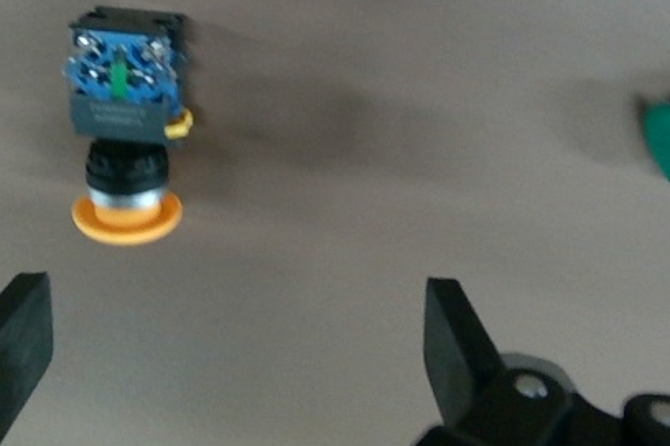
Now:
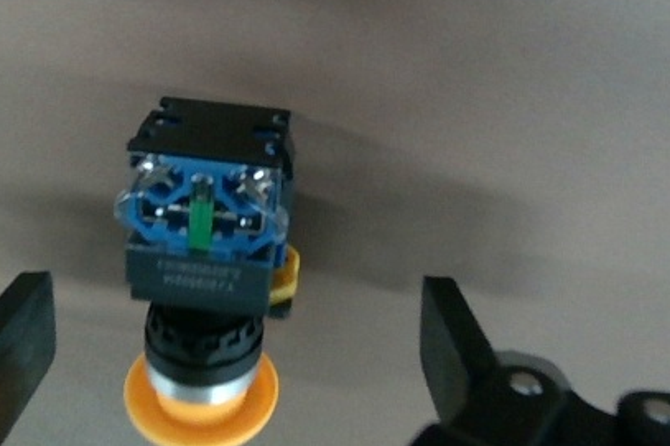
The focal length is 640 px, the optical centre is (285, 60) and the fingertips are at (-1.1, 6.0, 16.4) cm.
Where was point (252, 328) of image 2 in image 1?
[158, 159]
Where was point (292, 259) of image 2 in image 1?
[186, 114]
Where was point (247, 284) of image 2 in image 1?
[150, 121]
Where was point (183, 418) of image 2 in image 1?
[112, 223]
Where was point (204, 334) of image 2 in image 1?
[124, 159]
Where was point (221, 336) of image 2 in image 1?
[135, 160]
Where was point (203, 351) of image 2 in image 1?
[123, 169]
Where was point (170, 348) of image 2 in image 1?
[101, 170]
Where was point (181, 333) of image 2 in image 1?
[109, 159]
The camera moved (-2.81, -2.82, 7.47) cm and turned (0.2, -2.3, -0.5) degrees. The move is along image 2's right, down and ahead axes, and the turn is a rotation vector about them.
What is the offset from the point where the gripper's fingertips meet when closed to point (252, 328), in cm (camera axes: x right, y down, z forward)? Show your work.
In image 1: (158, 159)
Lens distortion: small
Without the rotation = (158, 159) rotated by (-0.2, 2.3, 0.5) degrees = (184, 160)
Shift in y = 160 - 328 = -168 px
Pixels from centre = 160 - 60 = 100 px
Depth = (focal length * move down - pixels from centre * move ahead) / shift = (640 * (-2.82) - 100 * 7.47) / (-168) = (-1804.8 - 747) / (-168) = -2551.8 / (-168) = 15.2 cm
Right of the camera = (x - centre x) * depth / focal length = (252 - 285) * 15.2 / 640 = -0.8 cm
Down from the camera = (y - centre y) * depth / focal length = (328 - 60) * 15.2 / 640 = 6.4 cm
Offset = (right, down, depth) - fingertips = (-0.8, 6.4, 15.2) - (-1.1, 6.0, 16.4) = (0.3, 0.4, -1.2) cm
If I closed now, would that point be between the fingertips? yes
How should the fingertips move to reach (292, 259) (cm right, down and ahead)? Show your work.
In image 1: (186, 114)
Lens distortion: small
Without the rotation = (186, 114) rotated by (-0.2, 2.3, 0.5) degrees = (212, 115)
Shift in y = 115 - 259 = -144 px
Pixels from centre = 115 - 60 = 55 px
Depth = (focal length * move down - pixels from centre * move ahead) / shift = (640 * (-2.82) - 55 * 7.47) / (-144) = (-1804.8 - 410.85) / (-144) = -2215.65 / (-144) = 15.4 cm
Right of the camera = (x - centre x) * depth / focal length = (292 - 285) * 15.4 / 640 = 0.2 cm
Down from the camera = (y - centre y) * depth / focal length = (259 - 60) * 15.4 / 640 = 4.8 cm
Offset = (right, down, depth) - fingertips = (0.2, 4.8, 15.4) - (-1.1, 6.0, 16.4) = (1.3, -1.2, -1.0) cm
If I closed now, would that point be between the fingertips? maybe
